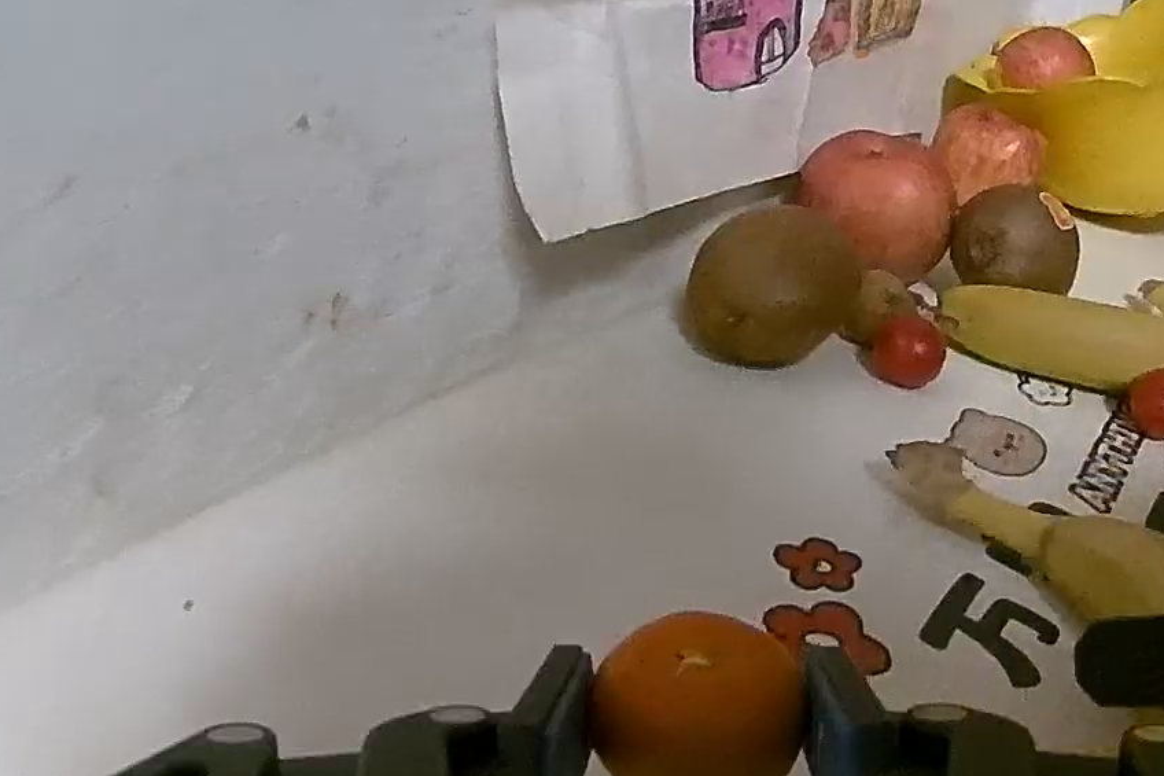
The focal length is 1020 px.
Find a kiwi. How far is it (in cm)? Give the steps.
Position in the image: (769, 283)
Edge pixels: (745, 367), (799, 206)
Size in pixels = √((799 − 745)² + (367 − 206)²) = 170 px
Physical size ≈ 5.9 cm
Distance = focal length × physical size / size in pixels = 1020 × 5.9 / 170 = 35.4 cm
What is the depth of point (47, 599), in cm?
18.9
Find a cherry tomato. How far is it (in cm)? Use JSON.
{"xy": [906, 350], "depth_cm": 33.6}
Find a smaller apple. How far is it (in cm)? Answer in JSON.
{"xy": [988, 146], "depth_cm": 50.4}
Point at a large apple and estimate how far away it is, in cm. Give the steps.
Position in the image: (877, 198)
Edge pixels: (829, 140), (943, 252)
Size in pixels = √((943 − 829)² + (252 − 140)²) = 160 px
Physical size ≈ 6.5 cm
Distance = focal length × physical size / size in pixels = 1020 × 6.5 / 160 = 41.4 cm
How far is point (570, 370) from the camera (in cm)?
31.5
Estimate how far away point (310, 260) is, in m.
0.234
